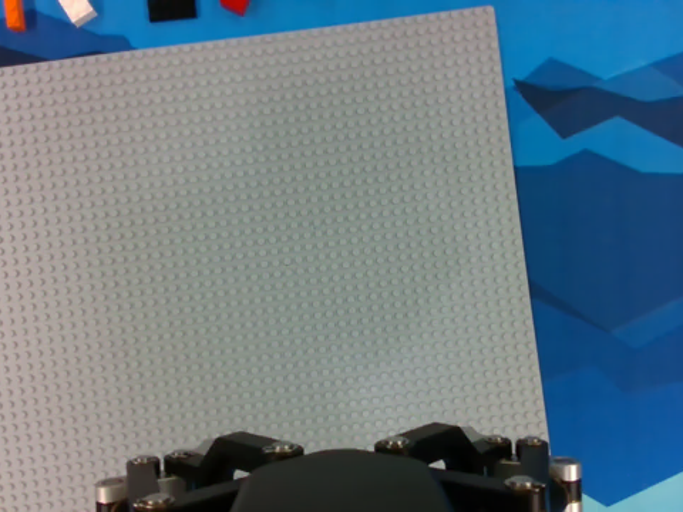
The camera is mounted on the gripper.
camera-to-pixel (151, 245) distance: 44.2 centimetres
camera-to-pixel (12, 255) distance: 44.3 centimetres
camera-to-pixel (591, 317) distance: 45.0 centimetres
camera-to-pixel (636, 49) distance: 45.2 centimetres
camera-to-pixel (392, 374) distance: 44.5 centimetres
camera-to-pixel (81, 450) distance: 44.3 centimetres
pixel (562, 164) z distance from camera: 45.0 centimetres
